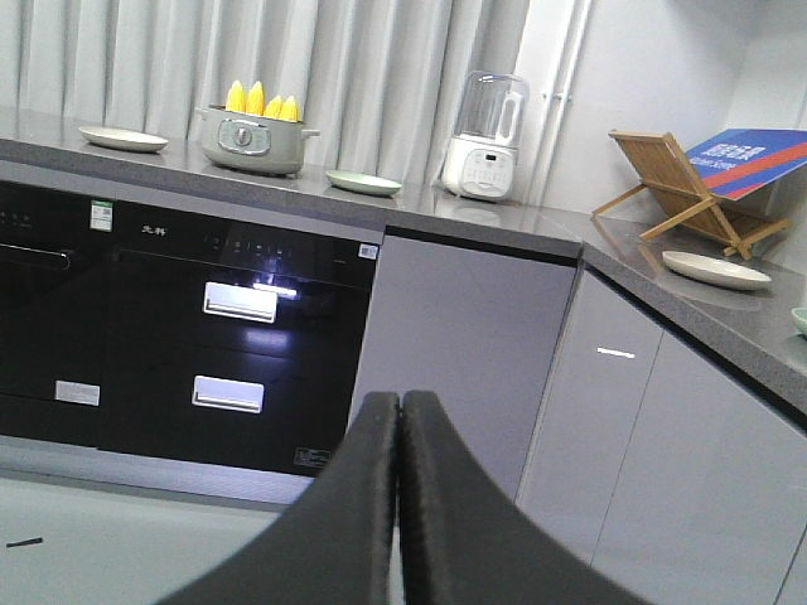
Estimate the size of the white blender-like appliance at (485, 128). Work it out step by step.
Actual size ≈ 35.8 cm
Edge pixels: (474, 196), (495, 75)
Size in pixels = √((495 - 474)² + (196 - 75)²) = 123 px
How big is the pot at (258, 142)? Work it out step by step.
Actual size ≈ 23.4 cm
Edge pixels: (204, 132), (303, 152)
Size in pixels = √((303 - 204)² + (152 - 132)²) = 101 px
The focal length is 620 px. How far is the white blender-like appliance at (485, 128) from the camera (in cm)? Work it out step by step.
Depth = focal length · actual size / size in pixels = 620 · 35.8 / 123 = 180.5 cm
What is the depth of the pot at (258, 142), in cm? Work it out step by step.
Depth = focal length · actual size / size in pixels = 620 · 23.4 / 101 = 143.6 cm
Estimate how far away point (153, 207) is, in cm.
138.3
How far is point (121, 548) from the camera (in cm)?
138.0
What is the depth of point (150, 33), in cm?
189.2
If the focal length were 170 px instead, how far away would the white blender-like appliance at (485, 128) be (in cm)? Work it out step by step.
Depth = focal length · actual size / size in pixels = 170 · 35.8 / 123 = 49.5 cm
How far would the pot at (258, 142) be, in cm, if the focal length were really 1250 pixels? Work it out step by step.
Depth = focal length · actual size / size in pixels = 1250 · 23.4 / 101 = 289.6 cm
